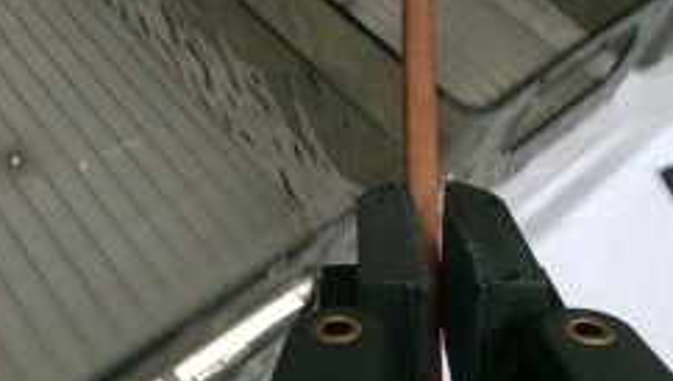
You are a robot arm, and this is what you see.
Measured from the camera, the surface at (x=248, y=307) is 148 millimetres away.
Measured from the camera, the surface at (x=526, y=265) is 80 millimetres away.
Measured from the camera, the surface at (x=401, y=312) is 78 millimetres away.
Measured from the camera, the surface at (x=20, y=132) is 249 millimetres away.
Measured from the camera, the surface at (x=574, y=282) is 237 millimetres away.
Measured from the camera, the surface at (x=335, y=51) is 215 millimetres away.
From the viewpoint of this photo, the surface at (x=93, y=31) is 287 millimetres away.
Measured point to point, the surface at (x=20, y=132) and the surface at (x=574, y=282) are 231 millimetres apart.
